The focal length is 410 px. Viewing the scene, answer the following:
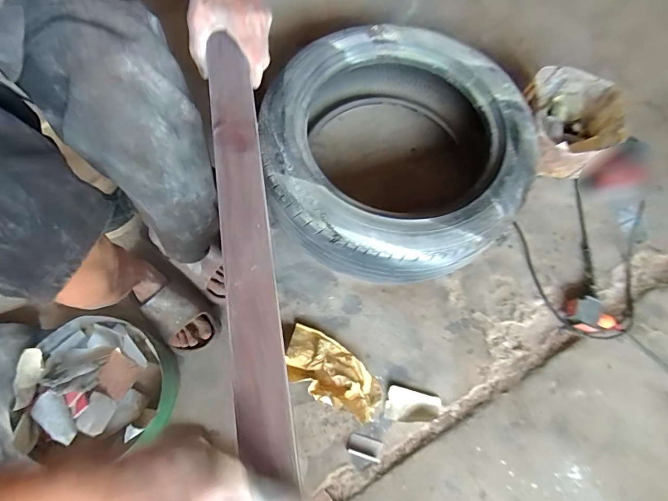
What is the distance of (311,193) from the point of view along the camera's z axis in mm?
779

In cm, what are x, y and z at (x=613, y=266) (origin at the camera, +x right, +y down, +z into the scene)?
(68.2, 3.9, 99.4)

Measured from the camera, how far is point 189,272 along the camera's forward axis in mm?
868

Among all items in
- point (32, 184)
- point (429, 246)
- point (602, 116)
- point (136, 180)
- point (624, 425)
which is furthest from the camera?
point (602, 116)

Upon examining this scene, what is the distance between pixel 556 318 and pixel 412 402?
393mm

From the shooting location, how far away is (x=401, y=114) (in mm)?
1092

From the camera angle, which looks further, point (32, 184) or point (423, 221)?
point (423, 221)

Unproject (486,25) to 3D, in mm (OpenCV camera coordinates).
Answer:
(466, -686, 1263)

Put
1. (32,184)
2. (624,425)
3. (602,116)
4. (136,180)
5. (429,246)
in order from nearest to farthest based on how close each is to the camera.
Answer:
1. (32,184)
2. (136,180)
3. (429,246)
4. (624,425)
5. (602,116)

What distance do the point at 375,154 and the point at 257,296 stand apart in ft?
2.478

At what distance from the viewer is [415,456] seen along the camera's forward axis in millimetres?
825

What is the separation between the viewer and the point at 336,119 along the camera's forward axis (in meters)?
1.111

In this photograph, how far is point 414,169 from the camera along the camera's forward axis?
102.1 centimetres

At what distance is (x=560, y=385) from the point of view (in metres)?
0.874

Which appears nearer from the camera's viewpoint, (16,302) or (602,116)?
(16,302)

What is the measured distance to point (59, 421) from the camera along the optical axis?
2.389ft

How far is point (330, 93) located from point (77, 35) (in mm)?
797

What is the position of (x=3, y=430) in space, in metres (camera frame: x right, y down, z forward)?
(-0.634, 0.346, 0.771)

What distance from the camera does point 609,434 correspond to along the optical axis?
832mm

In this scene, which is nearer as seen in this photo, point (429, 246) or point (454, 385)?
point (429, 246)

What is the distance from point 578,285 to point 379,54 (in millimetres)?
698

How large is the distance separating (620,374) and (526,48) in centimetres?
94.9

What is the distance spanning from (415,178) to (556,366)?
1.749ft
